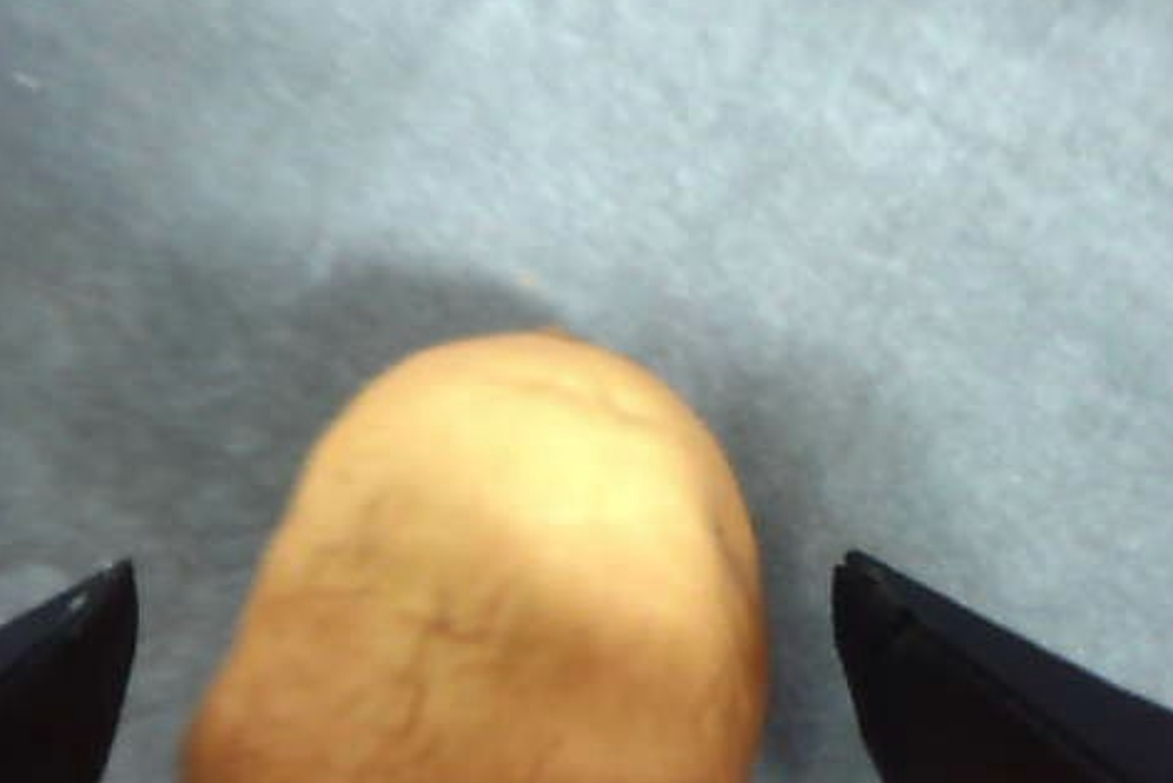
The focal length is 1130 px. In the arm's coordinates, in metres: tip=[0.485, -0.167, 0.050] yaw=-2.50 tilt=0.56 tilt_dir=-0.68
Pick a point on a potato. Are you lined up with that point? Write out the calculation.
Potato: pixel (495, 667)
Spot straight below the gripper: (487, 595)
Offset right in the image ≈ 0.005 m
Offset up in the image ≈ -0.007 m
Image right, in the arm's axes = (cos(yaw), sin(yaw)) = (cos(-2.50), sin(-2.50)) = (-0.801, -0.598)
Image up, in the arm's axes = (-sin(yaw), cos(yaw)) = (0.598, -0.801)
Move = offset right × image right + offset up × image up = 0.005 × (-0.801, -0.598) + (-0.007) × (0.598, -0.801) = (-0.008, 0.003) m
Target = tip + move = (0.485, -0.167) + (-0.008, 0.003) = (0.477, -0.164) m
Length of the move = √((-0.008)² + 0.003²) = 0.009 m
Lined up (within 0.02 m)? 0.009 < 0.02, so yes
